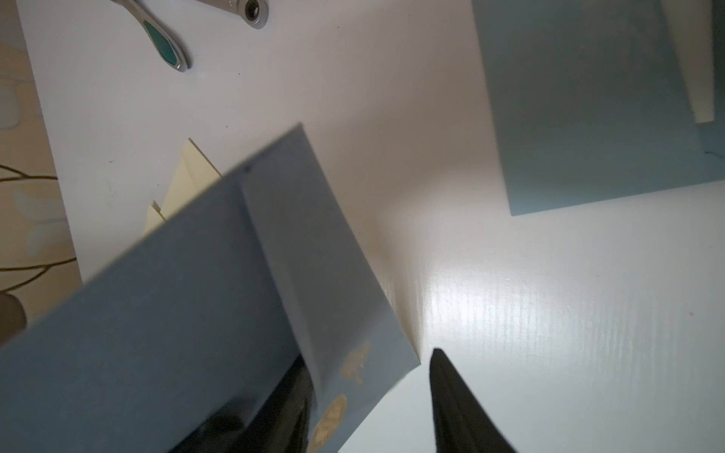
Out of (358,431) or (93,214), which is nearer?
(358,431)

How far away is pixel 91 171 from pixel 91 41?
0.17 m

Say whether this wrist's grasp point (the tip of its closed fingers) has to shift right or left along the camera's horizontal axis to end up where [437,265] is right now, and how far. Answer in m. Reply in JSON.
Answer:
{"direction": "right", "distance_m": 0.054}

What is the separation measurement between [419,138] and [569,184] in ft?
0.33

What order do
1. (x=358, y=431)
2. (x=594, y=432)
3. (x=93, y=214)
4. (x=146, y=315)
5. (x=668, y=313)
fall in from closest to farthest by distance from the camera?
1. (x=146, y=315)
2. (x=668, y=313)
3. (x=594, y=432)
4. (x=358, y=431)
5. (x=93, y=214)

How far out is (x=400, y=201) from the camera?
0.20 meters

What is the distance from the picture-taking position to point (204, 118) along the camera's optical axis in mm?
271

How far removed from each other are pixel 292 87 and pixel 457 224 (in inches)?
7.06

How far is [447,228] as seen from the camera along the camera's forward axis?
0.19 m

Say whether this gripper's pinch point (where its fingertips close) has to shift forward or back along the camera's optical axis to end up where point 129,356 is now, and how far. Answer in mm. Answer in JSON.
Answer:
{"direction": "back", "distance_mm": 35}

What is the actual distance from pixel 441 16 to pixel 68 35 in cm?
51.2

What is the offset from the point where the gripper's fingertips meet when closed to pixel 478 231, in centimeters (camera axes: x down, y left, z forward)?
(-4.4, -8.0, 9.0)

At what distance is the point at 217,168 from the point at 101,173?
24.4 centimetres

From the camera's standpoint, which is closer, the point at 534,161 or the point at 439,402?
the point at 439,402

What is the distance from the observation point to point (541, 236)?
0.563 ft

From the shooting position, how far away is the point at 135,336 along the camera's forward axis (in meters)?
0.06

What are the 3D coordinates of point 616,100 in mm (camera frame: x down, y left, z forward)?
(-66, -144, 147)

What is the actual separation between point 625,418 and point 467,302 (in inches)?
4.61

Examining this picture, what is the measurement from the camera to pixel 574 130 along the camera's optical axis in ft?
0.51

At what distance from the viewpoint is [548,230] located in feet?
0.56

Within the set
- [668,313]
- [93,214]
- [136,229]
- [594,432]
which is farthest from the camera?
[93,214]

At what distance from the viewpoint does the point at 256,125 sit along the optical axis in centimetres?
24.6

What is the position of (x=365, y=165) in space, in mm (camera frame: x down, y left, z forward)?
(-44, 2, 211)

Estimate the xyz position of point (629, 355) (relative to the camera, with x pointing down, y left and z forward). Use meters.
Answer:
(0.080, -0.168, 0.163)

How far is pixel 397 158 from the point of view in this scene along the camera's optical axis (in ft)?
0.66

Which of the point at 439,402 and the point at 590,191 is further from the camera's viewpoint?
the point at 590,191

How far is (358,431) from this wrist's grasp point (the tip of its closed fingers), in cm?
21.3
